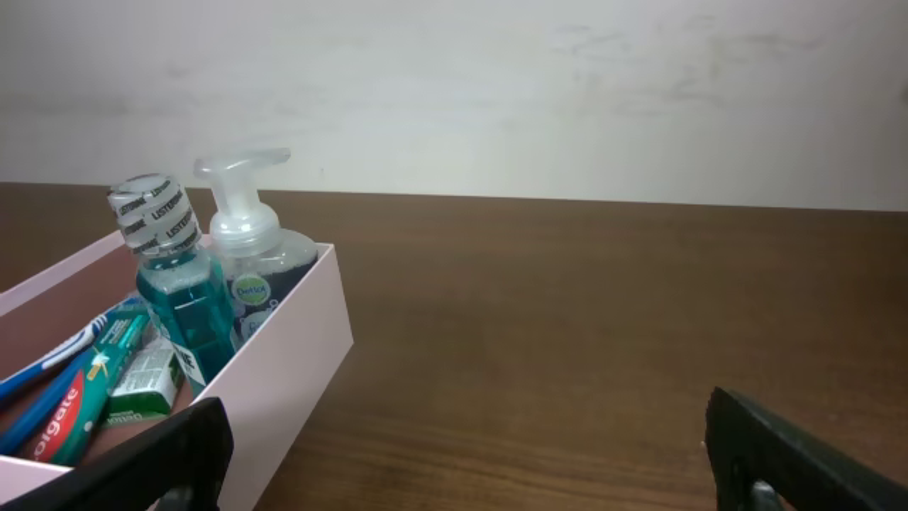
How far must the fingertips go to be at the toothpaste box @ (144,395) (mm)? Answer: 293 mm
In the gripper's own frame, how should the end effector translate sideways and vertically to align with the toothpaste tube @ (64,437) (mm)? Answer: 231 mm to the left, then 141 mm down
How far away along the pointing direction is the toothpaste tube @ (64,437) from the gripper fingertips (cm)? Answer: 13 cm
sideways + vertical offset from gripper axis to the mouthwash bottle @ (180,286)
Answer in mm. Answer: 128 mm to the left, then 32 mm down
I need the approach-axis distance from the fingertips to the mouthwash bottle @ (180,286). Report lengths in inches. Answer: 5 in
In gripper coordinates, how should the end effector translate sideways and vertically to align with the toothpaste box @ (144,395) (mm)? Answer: 203 mm to the left, then 138 mm down
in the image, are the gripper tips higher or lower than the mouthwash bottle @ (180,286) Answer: lower
